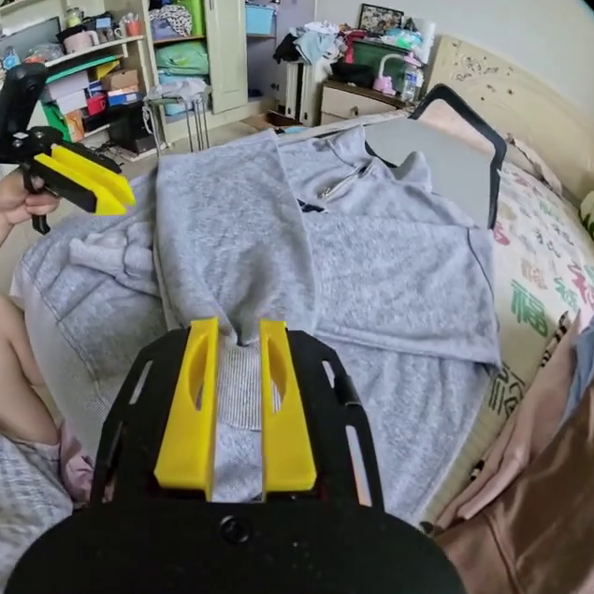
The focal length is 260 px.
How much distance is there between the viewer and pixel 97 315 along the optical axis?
225mm

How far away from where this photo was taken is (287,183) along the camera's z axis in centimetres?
42.0

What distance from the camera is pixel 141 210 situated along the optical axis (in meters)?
0.34

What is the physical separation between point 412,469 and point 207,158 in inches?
21.81

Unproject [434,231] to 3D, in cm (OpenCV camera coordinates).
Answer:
(22.6, -10.8, 40.4)

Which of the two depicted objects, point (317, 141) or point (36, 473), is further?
point (317, 141)

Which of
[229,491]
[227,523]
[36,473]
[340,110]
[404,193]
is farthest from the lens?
[340,110]

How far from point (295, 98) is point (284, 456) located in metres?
2.27

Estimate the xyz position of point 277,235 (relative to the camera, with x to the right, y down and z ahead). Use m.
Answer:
(-0.023, -0.077, 0.326)

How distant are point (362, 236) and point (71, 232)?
42.2 cm

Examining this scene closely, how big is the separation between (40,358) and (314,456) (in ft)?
1.08

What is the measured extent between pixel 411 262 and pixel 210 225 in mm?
271

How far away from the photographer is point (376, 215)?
411 millimetres

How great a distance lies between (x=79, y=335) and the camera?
8.18 inches

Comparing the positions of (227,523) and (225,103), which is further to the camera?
(225,103)

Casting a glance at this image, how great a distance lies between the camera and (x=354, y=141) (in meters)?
0.54

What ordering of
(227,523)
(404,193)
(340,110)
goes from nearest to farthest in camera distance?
(227,523)
(404,193)
(340,110)

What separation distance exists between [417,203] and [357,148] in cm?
19.2

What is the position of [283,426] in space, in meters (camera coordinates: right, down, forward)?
(-0.003, 0.036, 0.069)

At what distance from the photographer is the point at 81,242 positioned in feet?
0.83

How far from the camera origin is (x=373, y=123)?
0.91m

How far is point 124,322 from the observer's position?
0.23 metres

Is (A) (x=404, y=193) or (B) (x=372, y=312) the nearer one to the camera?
(B) (x=372, y=312)
